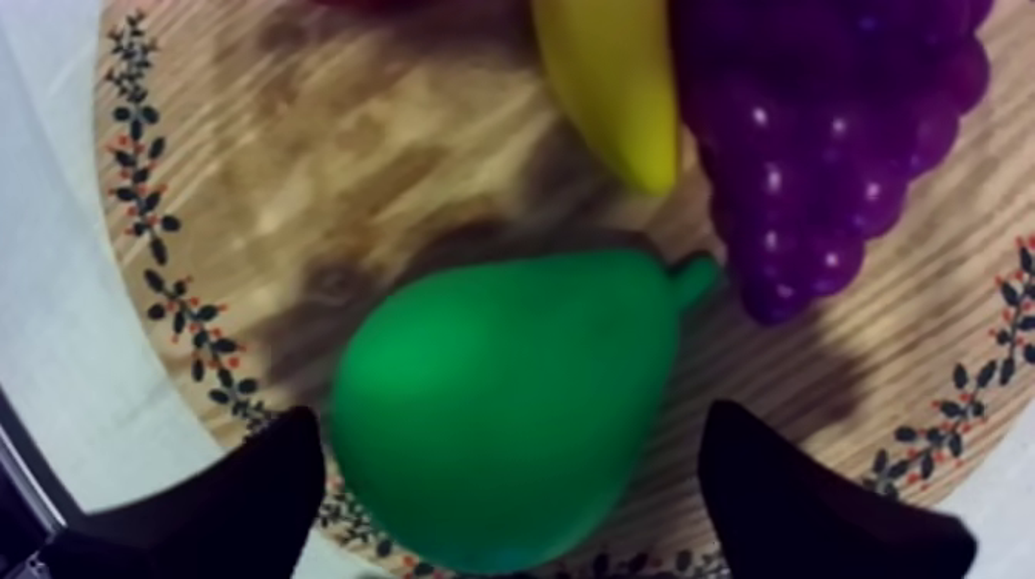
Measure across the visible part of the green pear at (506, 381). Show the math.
Real size: about 5.9 cm
Opposite edges: (365, 320), (644, 441)
Apparent size = sqrt((644 - 365)^2 + (441 - 320)^2) = 304 px
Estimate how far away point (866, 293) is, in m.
0.14
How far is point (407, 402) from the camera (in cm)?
10.3
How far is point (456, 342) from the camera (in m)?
0.10
